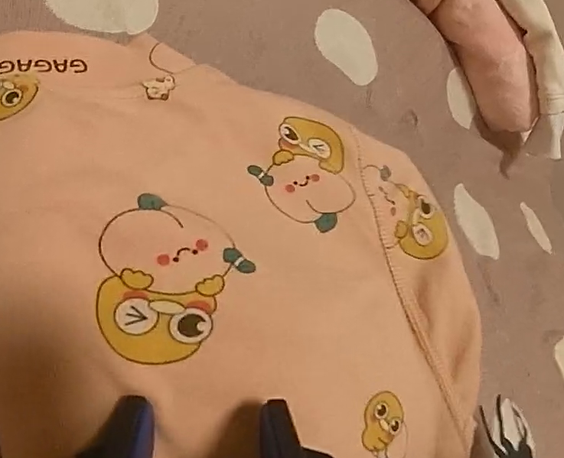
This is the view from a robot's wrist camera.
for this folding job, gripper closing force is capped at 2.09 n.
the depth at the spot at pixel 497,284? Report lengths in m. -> 0.329 m
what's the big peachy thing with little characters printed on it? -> it's a piece of clothing that looks like a long-sleeved top.
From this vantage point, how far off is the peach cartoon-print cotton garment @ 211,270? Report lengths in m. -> 0.130 m
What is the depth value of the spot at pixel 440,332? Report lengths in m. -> 0.183 m
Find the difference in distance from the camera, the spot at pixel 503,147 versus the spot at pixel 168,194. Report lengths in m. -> 0.384 m
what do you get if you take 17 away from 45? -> 45 minus 17 is 28.
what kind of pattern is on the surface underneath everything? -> white spots on a greyish-mauve background
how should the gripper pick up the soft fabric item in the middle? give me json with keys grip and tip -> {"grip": "gentle pinch", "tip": "grab a fold or an edge and lift slowly so the fabric doesn't slip or stretch"}
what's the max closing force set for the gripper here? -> the closing force is capped at 2.09 n.
